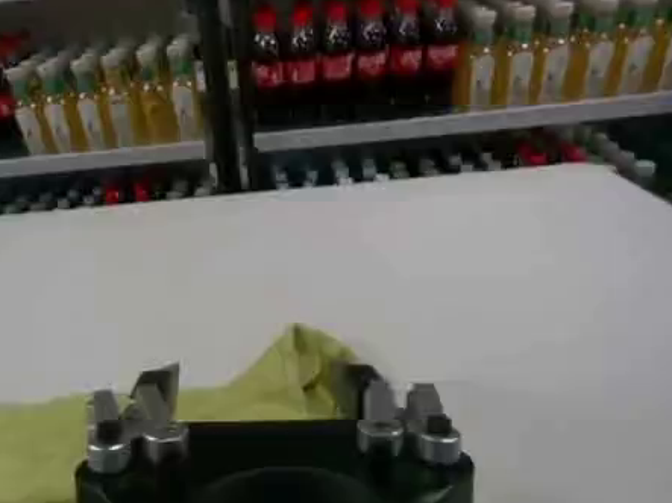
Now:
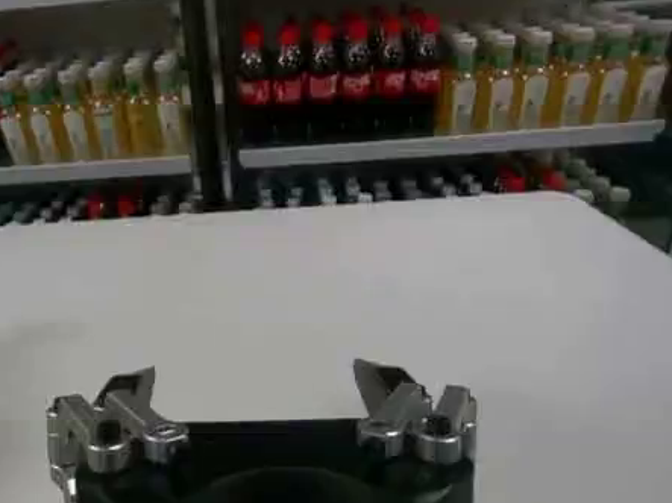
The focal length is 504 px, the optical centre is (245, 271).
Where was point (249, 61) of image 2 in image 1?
[263, 43]
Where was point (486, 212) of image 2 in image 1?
[511, 186]
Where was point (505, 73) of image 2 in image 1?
[525, 46]
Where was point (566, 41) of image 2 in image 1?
[588, 11]
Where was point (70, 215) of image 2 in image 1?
[86, 204]
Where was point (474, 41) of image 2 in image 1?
[492, 14]
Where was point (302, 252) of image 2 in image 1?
[325, 230]
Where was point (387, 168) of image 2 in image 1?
[403, 148]
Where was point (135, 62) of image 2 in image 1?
[148, 49]
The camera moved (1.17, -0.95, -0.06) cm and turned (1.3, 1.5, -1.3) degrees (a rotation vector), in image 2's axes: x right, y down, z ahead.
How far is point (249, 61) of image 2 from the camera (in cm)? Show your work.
In image 1: (263, 43)
Lens distortion: small
Without the rotation = (263, 43) rotated by (-1.3, -1.5, 1.3) degrees = (255, 57)
Disparity in x = 255 − 249 = 6 px, too small to triangulate
Depth ≈ 103.8 cm
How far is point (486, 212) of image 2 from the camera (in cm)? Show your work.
In image 1: (511, 186)
Lens distortion: small
Without the rotation = (511, 186) rotated by (-1.3, -1.5, 1.3) degrees = (495, 205)
Disparity in x = 495 − 486 = 9 px, too small to triangulate
Depth ≈ 58.9 cm
